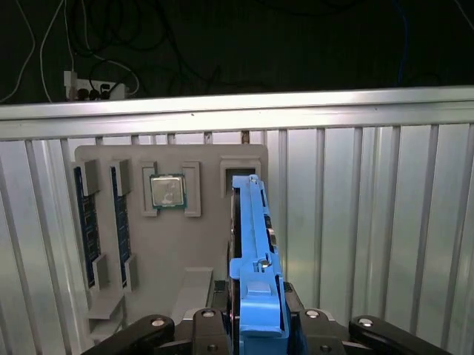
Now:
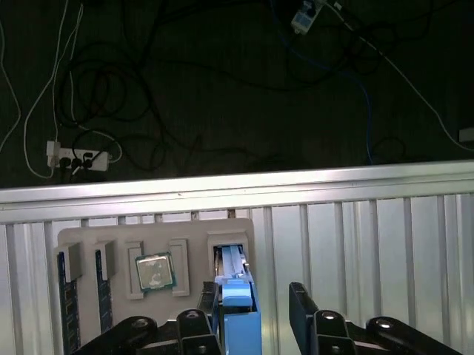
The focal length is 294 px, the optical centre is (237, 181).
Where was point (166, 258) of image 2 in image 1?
[179, 179]
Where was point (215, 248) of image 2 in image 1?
[227, 170]
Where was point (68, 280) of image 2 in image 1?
[86, 194]
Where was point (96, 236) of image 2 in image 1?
[111, 154]
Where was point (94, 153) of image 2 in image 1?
[111, 85]
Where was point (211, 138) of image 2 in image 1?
[230, 70]
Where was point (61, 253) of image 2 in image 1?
[78, 167]
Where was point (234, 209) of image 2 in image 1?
[248, 131]
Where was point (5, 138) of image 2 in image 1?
[23, 68]
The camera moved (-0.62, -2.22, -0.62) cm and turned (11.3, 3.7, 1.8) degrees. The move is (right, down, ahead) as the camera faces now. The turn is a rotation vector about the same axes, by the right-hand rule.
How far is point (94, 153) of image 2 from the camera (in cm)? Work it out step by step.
Same point in image 1: (111, 85)
Lens distortion: small
Without the rotation = (111, 85) rotated by (-11.3, -3.7, -1.8) degrees = (92, 148)
Disparity in y = 148 − 153 = -5 px, too small to triangulate
Estimated depth ≈ 114.4 cm
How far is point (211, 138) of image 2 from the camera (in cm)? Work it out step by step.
Same point in image 1: (230, 70)
Lens distortion: small
Without the rotation = (230, 70) rotated by (-11.3, -3.7, -1.8) degrees = (209, 133)
Disparity in y = 133 − 138 = -5 px, too small to triangulate
Estimated depth ≈ 116.3 cm
